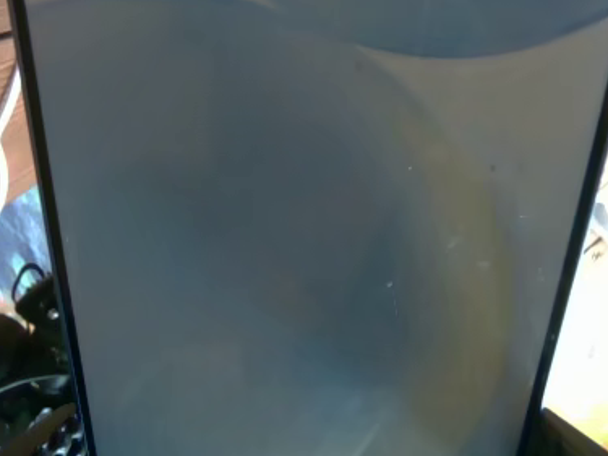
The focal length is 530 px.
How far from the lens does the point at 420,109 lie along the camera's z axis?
0.07 meters

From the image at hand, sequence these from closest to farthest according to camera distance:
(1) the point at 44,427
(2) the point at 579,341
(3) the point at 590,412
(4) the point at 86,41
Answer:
(4) the point at 86,41 → (1) the point at 44,427 → (2) the point at 579,341 → (3) the point at 590,412

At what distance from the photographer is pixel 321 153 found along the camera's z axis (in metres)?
0.07

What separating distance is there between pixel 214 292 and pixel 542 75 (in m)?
0.05

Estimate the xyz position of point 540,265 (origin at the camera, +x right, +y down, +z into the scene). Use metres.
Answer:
(0.034, 0.005, 0.075)

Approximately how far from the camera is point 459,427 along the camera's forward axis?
0.08 meters

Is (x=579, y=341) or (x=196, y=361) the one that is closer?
(x=196, y=361)

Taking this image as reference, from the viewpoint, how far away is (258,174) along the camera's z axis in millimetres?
71

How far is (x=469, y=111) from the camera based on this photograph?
68 millimetres

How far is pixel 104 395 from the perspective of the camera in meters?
0.08

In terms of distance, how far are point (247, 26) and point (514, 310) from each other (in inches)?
2.12

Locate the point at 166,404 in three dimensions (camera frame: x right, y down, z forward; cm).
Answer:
(-2.2, 2.8, 8.1)

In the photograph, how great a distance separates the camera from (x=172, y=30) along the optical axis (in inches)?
2.51

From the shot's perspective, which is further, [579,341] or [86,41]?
[579,341]

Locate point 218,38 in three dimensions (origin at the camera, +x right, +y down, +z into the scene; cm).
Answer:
(-1.0, -2.3, 6.4)

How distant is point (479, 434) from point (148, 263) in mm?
58

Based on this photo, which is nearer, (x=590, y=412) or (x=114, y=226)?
(x=114, y=226)

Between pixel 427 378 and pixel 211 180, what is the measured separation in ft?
0.14

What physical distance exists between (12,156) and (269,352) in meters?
0.65

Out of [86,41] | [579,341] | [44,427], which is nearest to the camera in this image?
[86,41]

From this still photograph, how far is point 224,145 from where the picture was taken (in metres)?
0.07

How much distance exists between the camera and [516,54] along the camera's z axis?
66 mm

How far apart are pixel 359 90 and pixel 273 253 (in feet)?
0.08
